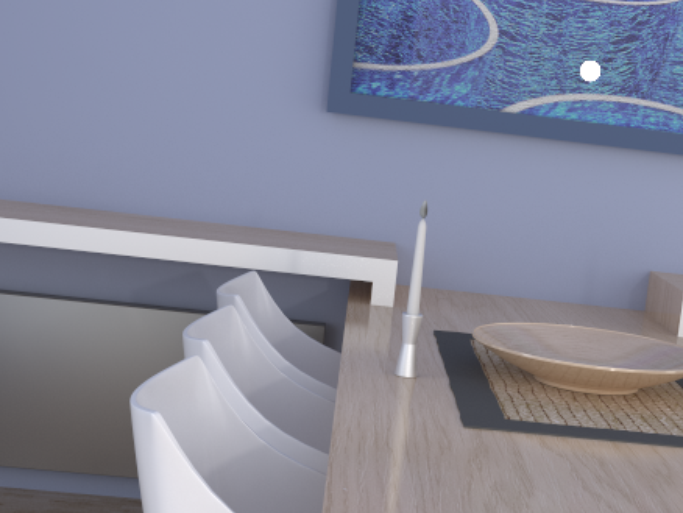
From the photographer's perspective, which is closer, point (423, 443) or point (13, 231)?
point (423, 443)

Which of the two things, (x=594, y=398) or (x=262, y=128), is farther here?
(x=262, y=128)

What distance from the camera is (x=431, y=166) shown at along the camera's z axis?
13.3ft

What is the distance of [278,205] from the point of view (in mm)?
4067

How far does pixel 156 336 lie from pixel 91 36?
2.80ft

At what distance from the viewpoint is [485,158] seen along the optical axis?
404 cm

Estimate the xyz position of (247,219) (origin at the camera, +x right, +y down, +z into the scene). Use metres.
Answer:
(-0.27, -0.11, 4.07)

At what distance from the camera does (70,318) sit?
13.2 feet

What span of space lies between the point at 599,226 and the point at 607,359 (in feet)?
3.84

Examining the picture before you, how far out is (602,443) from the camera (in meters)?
2.30

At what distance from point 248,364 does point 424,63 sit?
134cm

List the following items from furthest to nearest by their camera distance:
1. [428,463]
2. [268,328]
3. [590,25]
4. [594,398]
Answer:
[590,25] > [268,328] > [594,398] > [428,463]

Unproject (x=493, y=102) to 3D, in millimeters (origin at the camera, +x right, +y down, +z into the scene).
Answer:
(433, -440, 3950)

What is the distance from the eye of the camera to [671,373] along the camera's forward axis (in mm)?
2593

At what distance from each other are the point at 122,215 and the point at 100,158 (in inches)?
7.7

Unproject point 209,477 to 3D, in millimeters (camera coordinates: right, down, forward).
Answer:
(-220, 373, 2352)

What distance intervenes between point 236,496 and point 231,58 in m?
1.92

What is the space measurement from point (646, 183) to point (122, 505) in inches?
70.8

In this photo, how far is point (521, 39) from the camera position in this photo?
3.93 metres

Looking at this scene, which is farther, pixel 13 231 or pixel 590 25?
pixel 590 25

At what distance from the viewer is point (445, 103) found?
156 inches

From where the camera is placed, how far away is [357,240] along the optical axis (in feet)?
13.1

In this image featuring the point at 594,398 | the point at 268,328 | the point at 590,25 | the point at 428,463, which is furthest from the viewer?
the point at 590,25
